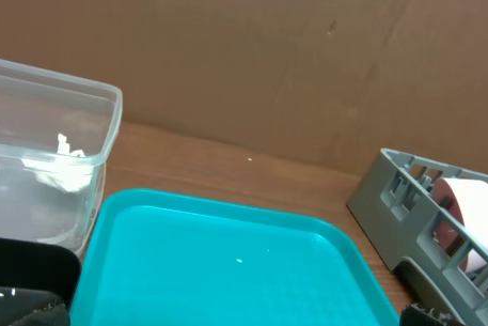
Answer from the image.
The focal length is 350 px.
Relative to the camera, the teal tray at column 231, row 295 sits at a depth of 32 cm.
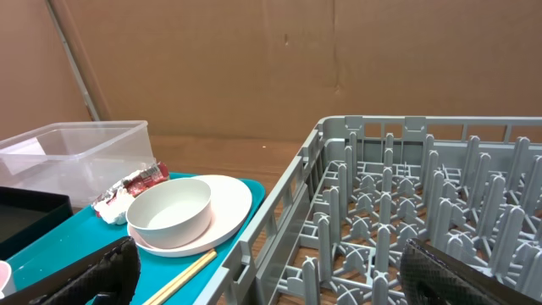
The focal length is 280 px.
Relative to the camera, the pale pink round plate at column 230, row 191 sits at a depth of 46 cm.
